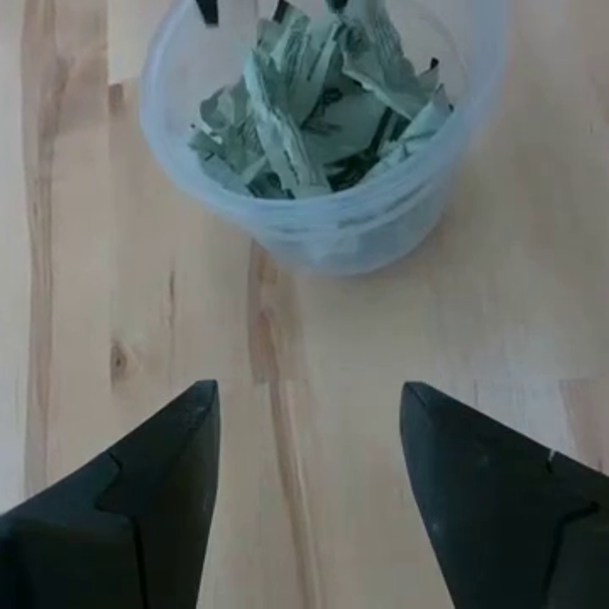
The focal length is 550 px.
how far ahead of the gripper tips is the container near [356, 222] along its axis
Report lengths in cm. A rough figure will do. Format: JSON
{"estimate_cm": 6}

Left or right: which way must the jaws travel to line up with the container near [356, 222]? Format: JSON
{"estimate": "right"}

